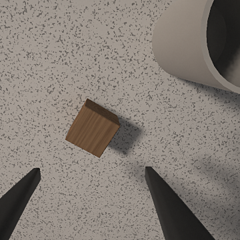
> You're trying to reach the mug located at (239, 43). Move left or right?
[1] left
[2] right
2
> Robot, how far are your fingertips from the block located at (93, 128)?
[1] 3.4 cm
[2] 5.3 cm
2
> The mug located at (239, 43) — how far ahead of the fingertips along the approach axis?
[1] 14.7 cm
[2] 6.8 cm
2
